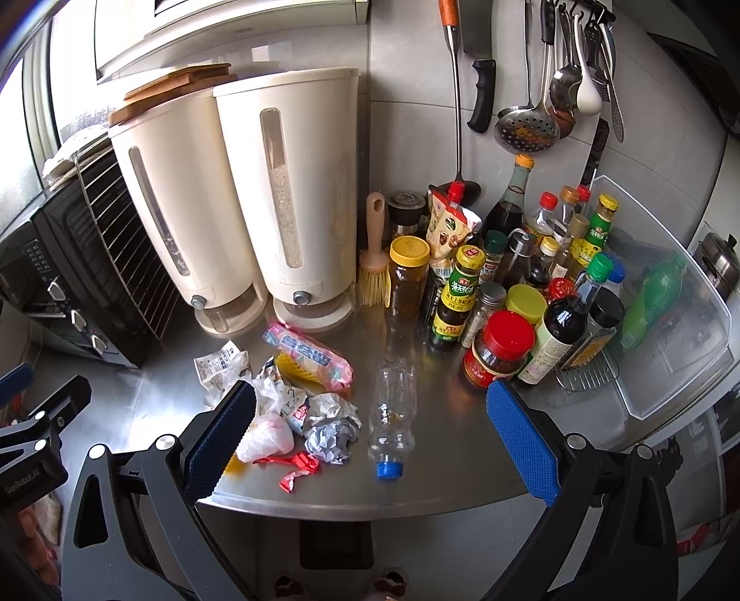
**Question:** Tell me which of the counter located at <443, 480> and the spot at pixel <236, 264> sits nearer to the lens.
**Answer:** the counter located at <443, 480>

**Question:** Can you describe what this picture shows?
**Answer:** It shows a kitchen counter with litter and an empty bottle in the middle, condiments on the right, two tall white dispensers at the back, utensils hanging on the wall, and black gripper arms with blue pads in the foreground.

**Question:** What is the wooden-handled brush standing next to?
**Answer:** The brush stands between a tall white dispenser and a jar with a yellow lid.

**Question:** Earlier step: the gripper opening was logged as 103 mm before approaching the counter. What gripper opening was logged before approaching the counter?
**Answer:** The logged gripper opening was 103 mm.

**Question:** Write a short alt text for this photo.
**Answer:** A wide-angle view of a metal kitchen counter with two white dispensers, crumpled wrappers, an empty clear bottle and a cluster of seasoning bottles and jars.

**Question:** is the spot at pixel <576, 294> nearer to camera compared to the spot at pixel <536, 326>
(yes/no)
**Answer:** yes

